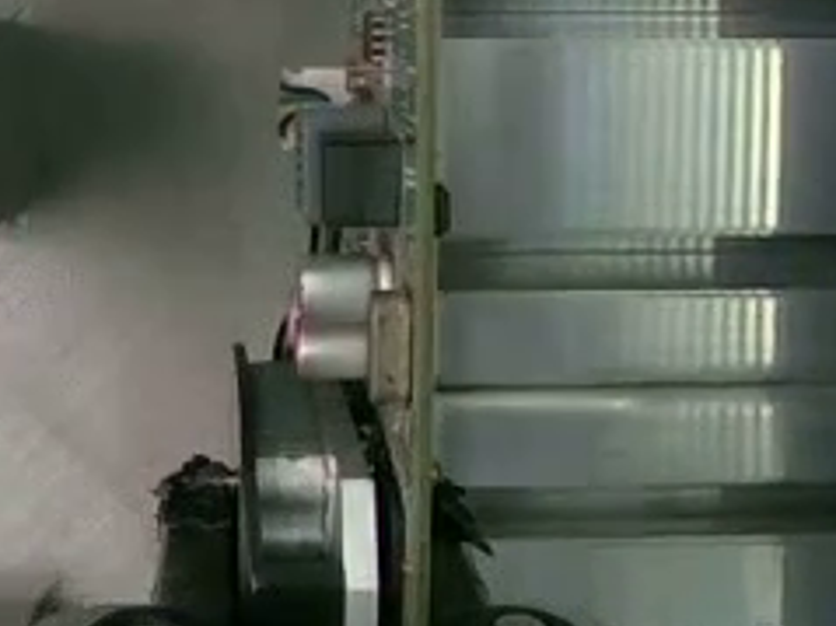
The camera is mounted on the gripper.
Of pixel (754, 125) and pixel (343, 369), pixel (343, 369) is higher.
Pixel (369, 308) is 7.5 cm above the table.
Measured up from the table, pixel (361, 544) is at 9.3 cm.
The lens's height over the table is 20.9 cm.
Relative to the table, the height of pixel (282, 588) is 9.3 cm.
